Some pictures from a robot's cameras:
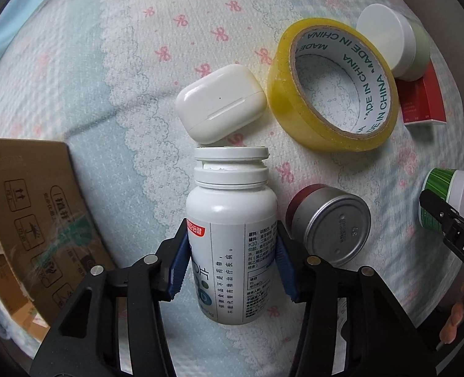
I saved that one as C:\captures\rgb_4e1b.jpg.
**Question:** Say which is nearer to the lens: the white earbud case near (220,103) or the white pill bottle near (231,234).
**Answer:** The white pill bottle is closer to the camera.

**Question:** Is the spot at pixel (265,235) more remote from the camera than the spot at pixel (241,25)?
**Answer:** No

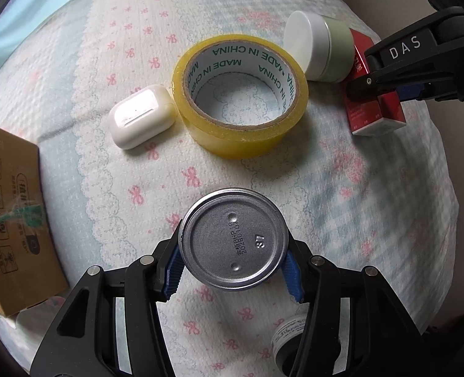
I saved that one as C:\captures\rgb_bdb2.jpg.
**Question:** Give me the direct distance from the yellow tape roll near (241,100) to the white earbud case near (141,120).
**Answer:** Best guess: 3 inches.

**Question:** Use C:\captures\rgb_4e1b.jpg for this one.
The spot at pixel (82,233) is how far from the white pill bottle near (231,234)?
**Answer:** ~5 inches

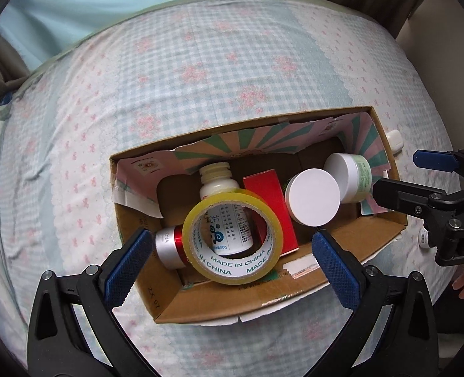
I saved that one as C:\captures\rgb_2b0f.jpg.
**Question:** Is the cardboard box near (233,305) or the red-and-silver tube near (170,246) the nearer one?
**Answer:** The cardboard box.

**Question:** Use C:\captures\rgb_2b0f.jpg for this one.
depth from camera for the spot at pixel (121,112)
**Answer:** Its depth is about 10 inches.

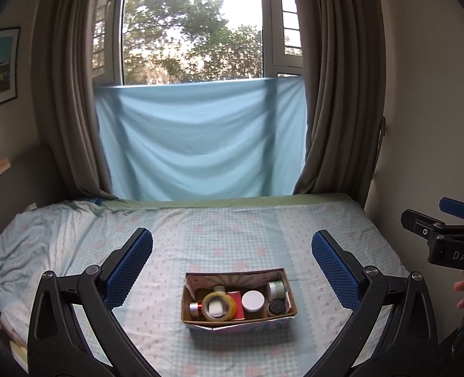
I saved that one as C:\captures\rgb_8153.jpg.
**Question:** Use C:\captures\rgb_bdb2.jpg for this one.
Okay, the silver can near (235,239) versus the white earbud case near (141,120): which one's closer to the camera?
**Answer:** The silver can, it seems.

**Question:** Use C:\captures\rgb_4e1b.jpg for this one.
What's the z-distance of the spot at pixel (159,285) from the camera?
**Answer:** About 3 inches from the camera.

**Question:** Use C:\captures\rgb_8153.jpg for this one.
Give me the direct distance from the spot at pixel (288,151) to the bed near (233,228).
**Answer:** Just about 24 inches.

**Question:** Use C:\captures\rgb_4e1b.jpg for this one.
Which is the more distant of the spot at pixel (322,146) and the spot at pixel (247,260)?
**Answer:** That's the spot at pixel (322,146).

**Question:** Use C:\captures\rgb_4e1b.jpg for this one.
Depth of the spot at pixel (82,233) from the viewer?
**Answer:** I'd say 5 inches.

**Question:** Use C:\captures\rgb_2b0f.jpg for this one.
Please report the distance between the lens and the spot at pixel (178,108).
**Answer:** 10 inches, roughly.

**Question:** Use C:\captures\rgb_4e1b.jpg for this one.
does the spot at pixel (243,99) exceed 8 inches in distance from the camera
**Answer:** No

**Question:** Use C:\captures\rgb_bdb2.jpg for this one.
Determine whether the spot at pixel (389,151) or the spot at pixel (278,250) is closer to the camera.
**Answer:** The closer one is the spot at pixel (278,250).

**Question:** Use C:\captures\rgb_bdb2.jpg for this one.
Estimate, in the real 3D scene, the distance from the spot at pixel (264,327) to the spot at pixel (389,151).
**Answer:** I get 9 inches.

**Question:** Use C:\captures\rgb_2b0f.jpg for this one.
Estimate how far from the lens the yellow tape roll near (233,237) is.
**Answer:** Maybe 8 inches.

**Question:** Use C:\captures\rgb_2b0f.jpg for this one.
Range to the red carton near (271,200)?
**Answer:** The red carton near (271,200) sits about 9 inches away.

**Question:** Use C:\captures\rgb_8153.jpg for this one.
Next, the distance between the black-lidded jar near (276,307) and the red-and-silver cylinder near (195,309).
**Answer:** Best guess: 10 inches.

